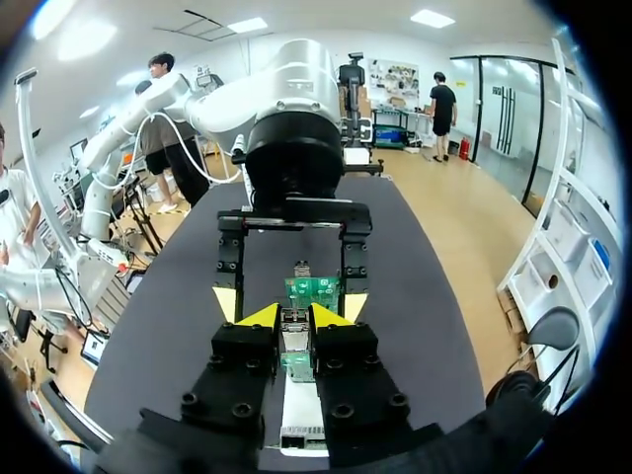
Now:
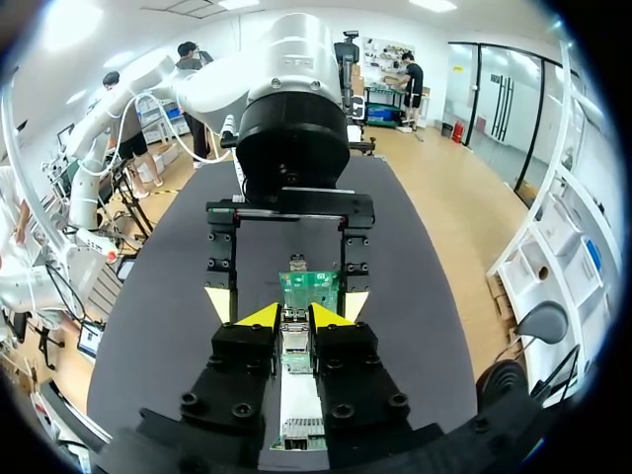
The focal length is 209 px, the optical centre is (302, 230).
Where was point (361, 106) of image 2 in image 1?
[369, 128]
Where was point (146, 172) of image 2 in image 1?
[158, 192]
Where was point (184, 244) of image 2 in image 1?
[194, 256]
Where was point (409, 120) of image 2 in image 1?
[416, 141]
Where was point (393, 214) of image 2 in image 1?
[397, 229]
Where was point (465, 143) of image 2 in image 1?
[472, 160]
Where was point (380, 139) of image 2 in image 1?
[388, 161]
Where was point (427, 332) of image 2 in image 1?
[432, 340]
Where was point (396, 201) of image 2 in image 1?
[400, 217]
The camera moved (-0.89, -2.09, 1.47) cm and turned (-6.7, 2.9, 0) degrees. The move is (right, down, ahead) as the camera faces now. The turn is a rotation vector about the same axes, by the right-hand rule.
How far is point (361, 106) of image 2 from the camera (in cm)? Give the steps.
Match in image 1: (369, 128)
Lens distortion: too large to triangulate
Depth ≈ 263.1 cm
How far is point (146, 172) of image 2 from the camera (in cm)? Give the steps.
Match in image 1: (158, 192)
Lens distortion: too large to triangulate
Depth ≈ 220.3 cm
